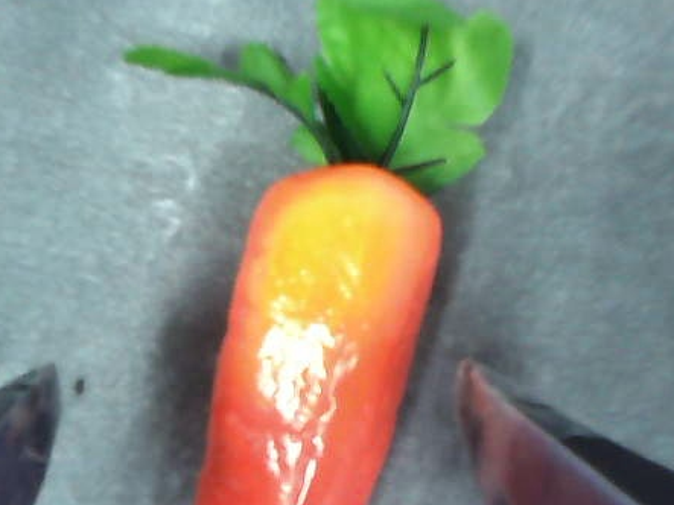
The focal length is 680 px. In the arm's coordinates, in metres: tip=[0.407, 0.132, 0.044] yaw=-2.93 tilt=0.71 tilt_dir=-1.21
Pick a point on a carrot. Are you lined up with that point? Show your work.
Carrot: at (317, 359)
Going straight down, the gripper lands at: (261, 381)
Error right in the picture ≈ 0.011 m
Error up in the picture ≈ 0.003 m
Picture right, in the arm's axes = (cos(yaw), sin(yaw)) = (cos(-2.93), sin(-2.93)) = (-0.978, -0.210)
Picture up, in the arm's axes = (-sin(yaw), cos(yaw)) = (0.210, -0.978)
Move = error right · picture right + error up · picture up = 0.011 · (-0.978, -0.210) + 0.003 · (0.210, -0.978) = (-0.010, -0.005) m
Target = tip + move = (0.407, 0.132) + (-0.010, -0.005) = (0.397, 0.127) m
Distance to move = √((-0.010)² + (-0.005)²) = 0.011 m
Lined up (within 0.02 m)? 0.011 < 0.02, so yes
